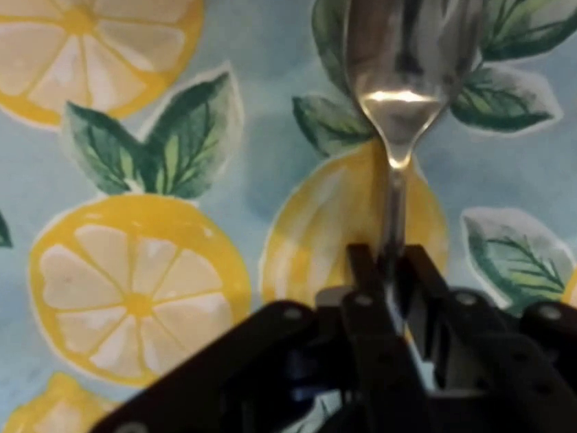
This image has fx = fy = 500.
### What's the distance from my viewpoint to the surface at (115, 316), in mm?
184 millimeters

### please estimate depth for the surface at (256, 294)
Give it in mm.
179 millimeters

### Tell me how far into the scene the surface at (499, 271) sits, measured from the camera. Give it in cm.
17 centimeters

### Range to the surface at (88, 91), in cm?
16 centimeters

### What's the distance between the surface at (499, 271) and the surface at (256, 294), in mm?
85 millimeters

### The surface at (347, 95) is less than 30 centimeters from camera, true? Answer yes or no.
yes

